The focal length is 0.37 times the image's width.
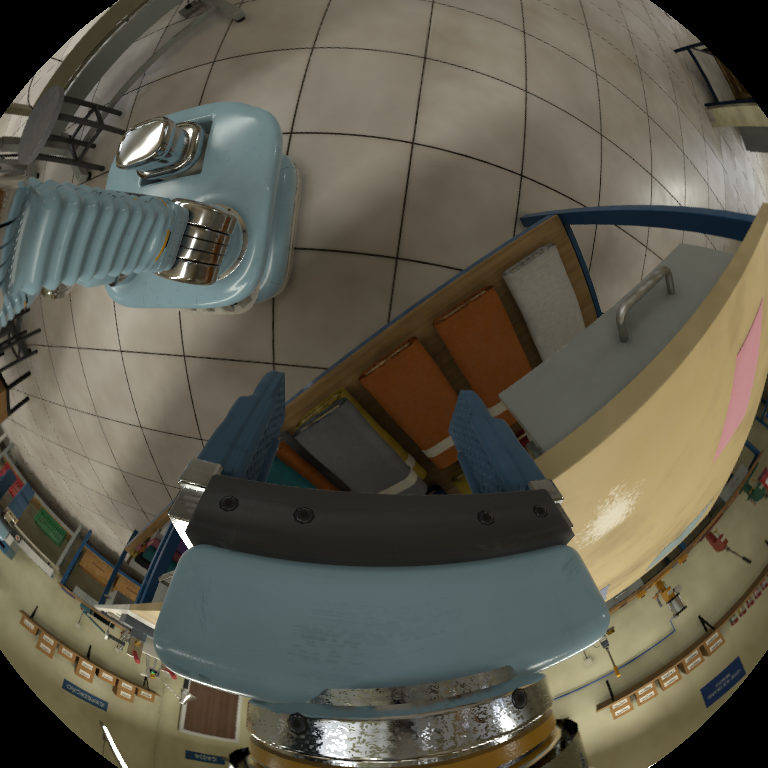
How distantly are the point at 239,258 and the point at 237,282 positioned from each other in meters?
0.052

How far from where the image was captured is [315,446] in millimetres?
741

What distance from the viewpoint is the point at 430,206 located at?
79.9 cm

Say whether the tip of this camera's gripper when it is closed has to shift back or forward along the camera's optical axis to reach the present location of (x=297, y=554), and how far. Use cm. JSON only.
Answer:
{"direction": "back", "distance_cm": 10.7}

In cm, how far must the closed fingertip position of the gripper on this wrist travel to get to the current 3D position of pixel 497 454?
7.4

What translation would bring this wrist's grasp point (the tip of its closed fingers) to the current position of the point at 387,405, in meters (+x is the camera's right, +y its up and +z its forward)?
(0.016, -0.049, 0.621)

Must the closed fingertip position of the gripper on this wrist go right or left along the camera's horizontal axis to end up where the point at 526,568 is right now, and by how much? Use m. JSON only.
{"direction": "right", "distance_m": 0.038}

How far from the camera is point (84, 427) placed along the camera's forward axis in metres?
1.057

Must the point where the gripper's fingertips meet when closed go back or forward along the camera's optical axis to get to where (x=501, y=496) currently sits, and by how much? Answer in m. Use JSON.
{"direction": "back", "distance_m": 0.085}

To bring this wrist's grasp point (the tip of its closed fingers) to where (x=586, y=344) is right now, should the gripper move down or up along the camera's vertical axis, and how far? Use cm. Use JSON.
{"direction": "up", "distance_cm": 5.1}

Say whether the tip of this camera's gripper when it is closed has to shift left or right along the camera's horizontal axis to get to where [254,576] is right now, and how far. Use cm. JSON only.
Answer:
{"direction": "left", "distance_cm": 1.7}

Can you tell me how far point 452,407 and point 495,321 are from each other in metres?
0.271

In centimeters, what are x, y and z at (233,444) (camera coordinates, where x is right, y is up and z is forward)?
(-5.1, -2.0, 8.4)

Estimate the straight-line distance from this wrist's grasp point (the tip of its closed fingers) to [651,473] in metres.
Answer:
0.287

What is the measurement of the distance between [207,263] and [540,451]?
45.1 centimetres

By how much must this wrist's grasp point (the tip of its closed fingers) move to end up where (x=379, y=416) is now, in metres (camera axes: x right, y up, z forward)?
(-0.007, -0.088, 0.702)

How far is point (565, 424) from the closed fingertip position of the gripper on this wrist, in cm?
16.1

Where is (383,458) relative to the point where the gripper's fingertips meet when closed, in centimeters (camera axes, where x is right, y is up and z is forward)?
(0.5, -20.0, 62.4)

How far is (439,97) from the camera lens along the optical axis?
601 mm

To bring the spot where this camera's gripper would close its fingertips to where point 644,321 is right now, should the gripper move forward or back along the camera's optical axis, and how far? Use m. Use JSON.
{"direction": "forward", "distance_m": 0.038}
